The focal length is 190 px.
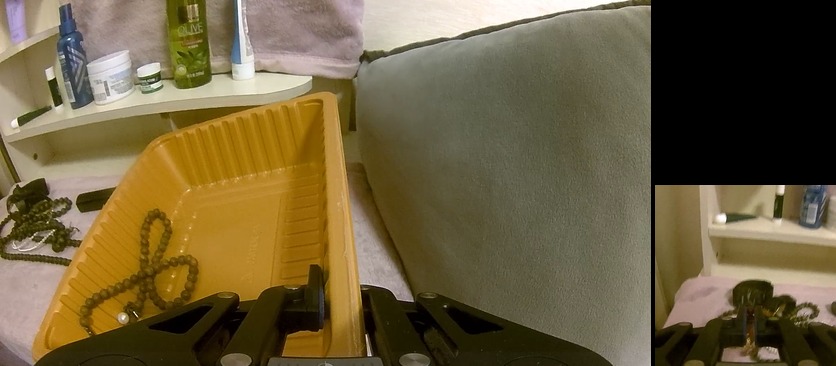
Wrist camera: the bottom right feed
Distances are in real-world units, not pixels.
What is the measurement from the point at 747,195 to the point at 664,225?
0.196 m

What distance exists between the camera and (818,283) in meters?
0.353

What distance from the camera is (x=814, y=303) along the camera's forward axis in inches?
11.65

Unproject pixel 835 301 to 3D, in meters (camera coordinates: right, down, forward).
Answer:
(0.140, 0.043, 0.278)

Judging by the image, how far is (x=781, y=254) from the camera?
0.409 meters

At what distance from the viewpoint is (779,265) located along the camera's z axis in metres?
0.402

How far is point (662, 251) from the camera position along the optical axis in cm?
43.4

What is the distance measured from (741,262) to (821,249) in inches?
6.96

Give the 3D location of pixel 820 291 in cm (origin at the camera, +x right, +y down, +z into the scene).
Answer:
(13.2, 2.9, 32.3)

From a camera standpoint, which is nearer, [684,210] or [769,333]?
[769,333]

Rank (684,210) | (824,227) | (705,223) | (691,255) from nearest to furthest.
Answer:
(705,223), (824,227), (684,210), (691,255)

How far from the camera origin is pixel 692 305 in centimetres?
28.2

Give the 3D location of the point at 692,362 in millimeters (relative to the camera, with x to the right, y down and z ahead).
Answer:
(-19, 31, 63)

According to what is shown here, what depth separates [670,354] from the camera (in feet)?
0.223

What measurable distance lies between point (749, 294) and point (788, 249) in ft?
0.578

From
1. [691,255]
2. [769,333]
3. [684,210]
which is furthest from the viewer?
[691,255]

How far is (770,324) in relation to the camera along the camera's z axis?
102 millimetres

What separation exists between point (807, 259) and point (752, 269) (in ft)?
0.409

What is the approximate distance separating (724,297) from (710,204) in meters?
0.148

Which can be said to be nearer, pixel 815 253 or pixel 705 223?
pixel 705 223

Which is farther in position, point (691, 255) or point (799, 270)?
point (691, 255)

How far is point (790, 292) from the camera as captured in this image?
1.041ft

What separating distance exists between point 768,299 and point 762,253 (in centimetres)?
15.9
